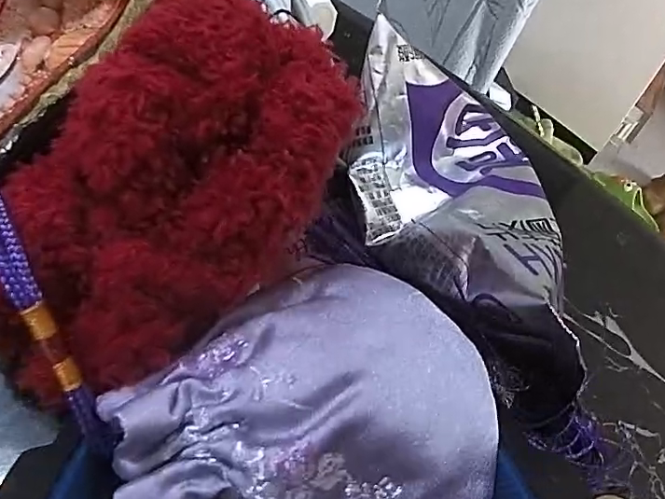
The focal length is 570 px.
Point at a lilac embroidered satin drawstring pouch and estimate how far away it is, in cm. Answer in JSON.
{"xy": [333, 412], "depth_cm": 8.7}
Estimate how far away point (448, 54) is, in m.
0.45
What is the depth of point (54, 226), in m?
0.10
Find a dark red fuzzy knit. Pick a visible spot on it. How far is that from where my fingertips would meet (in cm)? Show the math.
Where the fingertips would meet: at (285, 391), depth: about 13.1 cm
Dark red fuzzy knit: at (187, 164), depth: about 9.4 cm
Ahead = object depth - fingertip depth = 9.4 - 13.1 = -3.7 cm
Right of the fingertips: about -1.6 cm
Down from the fingertips: about -4.8 cm
Distance = sqrt(ahead^2 + right^2 + down^2) = sqrt((-3.7)^2 + (-1.6)^2 + (-4.8)^2) = 6.3 cm
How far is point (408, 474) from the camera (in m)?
0.09
